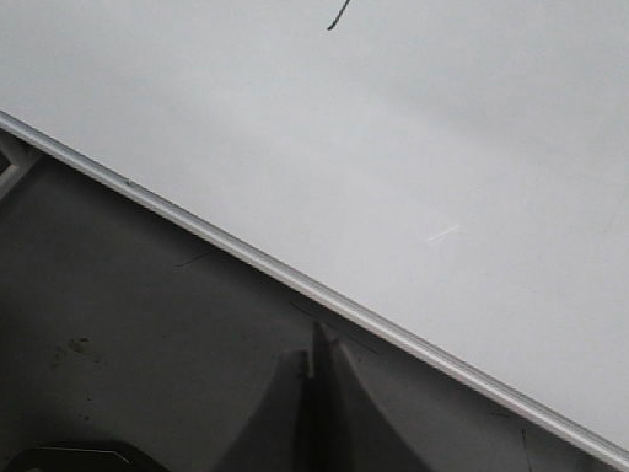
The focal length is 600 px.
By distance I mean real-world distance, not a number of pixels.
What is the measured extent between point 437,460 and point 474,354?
28.39 inches

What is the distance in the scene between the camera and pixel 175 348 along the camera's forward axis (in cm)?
119.1

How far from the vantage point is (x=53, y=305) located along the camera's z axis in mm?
1235

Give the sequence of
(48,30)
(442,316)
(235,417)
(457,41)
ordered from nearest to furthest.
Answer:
1. (457,41)
2. (442,316)
3. (48,30)
4. (235,417)

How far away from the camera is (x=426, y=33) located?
0.368 metres

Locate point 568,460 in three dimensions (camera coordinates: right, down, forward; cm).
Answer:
(45.0, 39.7, 109.4)

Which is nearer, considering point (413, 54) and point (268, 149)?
point (413, 54)

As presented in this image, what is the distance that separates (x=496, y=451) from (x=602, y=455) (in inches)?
28.09

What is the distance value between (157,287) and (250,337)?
0.224m

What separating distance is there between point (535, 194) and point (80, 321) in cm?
105.4

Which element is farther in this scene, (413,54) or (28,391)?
(28,391)

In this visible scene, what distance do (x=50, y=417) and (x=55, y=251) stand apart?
345mm

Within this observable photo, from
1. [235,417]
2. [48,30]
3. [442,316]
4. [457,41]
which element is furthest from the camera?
[235,417]

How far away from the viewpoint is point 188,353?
1.186m

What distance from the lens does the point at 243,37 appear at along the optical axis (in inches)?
16.68

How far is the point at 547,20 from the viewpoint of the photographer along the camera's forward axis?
0.336m

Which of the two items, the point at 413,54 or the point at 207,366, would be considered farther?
the point at 207,366

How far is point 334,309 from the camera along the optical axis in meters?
0.489

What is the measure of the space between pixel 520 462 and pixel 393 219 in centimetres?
83.6

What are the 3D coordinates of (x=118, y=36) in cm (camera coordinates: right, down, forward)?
(-15.3, -15.6, 47.1)

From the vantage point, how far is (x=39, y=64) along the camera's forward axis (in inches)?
20.44

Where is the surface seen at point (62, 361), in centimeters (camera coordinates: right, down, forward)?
(-49.3, 24.5, 118.4)

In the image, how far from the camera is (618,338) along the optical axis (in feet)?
1.308
